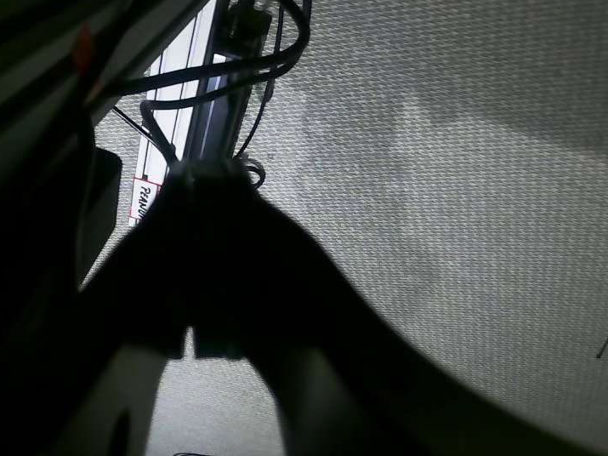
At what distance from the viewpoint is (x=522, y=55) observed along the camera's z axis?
56.8cm

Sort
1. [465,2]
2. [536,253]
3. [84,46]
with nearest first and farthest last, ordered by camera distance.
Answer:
1. [84,46]
2. [465,2]
3. [536,253]

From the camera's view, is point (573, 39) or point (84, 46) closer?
point (84, 46)

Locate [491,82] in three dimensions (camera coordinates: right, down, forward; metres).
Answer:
(0.213, -0.171, 0.588)

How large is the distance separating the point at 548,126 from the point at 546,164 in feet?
0.177

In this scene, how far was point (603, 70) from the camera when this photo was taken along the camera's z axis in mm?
578

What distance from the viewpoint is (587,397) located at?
3.106 feet

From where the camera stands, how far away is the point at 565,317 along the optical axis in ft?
2.704

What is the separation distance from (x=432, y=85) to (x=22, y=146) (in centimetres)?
52.7

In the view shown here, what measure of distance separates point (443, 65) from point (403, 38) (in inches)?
2.29

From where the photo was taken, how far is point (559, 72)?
0.581 metres

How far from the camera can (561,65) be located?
0.575 meters

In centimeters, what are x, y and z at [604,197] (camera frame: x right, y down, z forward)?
(37.8, -4.1, 68.2)

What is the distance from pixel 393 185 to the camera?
2.235 feet

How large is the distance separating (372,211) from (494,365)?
404mm

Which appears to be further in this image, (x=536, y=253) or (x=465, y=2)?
(x=536, y=253)

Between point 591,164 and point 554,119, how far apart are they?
8.4cm

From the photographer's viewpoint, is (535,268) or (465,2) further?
(535,268)

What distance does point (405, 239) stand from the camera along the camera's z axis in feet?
2.428

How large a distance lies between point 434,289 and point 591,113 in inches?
12.85

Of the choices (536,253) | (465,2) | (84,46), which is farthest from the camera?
(536,253)

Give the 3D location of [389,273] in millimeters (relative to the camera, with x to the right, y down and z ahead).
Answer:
(128, 71, 786)

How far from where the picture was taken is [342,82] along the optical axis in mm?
590
